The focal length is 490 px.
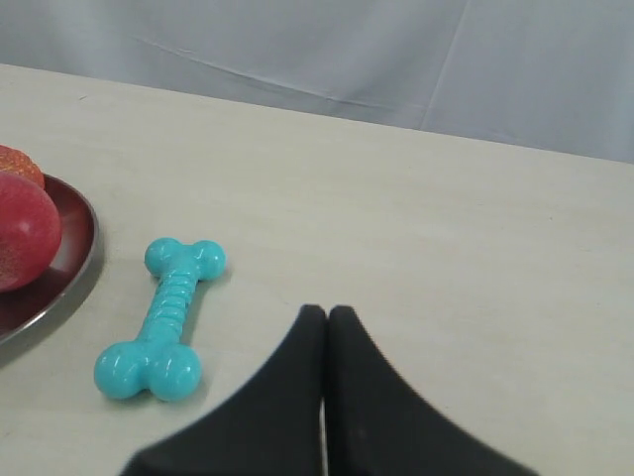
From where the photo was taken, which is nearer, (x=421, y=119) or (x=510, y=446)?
(x=510, y=446)

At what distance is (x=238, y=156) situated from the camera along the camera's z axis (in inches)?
21.90

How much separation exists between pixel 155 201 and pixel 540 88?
772 millimetres

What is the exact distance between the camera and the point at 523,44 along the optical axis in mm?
887

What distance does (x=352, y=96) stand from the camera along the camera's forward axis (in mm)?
1017

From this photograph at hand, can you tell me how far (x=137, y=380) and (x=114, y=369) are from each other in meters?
0.01

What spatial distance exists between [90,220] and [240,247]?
12.2 centimetres

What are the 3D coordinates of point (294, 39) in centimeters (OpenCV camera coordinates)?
(-4.2, -35.4, 96.6)

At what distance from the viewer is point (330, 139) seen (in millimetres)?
619

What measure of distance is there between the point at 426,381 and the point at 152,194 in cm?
30.3

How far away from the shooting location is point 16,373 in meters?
0.30

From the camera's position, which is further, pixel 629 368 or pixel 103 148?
pixel 103 148

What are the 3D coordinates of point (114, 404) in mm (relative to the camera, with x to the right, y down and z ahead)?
(-119, 109, 291)

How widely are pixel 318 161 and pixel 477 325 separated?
270 mm

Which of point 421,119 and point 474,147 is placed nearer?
point 474,147

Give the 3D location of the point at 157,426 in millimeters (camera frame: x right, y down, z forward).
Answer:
(-91, 119, 281)

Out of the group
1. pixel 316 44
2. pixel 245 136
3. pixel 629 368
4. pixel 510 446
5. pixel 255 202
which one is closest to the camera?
pixel 510 446

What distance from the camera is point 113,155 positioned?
526 millimetres

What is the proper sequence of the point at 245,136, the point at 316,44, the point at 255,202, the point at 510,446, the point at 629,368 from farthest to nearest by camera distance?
the point at 316,44 > the point at 245,136 > the point at 255,202 > the point at 629,368 > the point at 510,446

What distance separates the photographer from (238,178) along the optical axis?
0.52 meters

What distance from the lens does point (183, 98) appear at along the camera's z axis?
67.0 cm

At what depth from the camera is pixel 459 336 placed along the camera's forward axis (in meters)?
0.37

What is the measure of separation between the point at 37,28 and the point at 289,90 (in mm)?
496
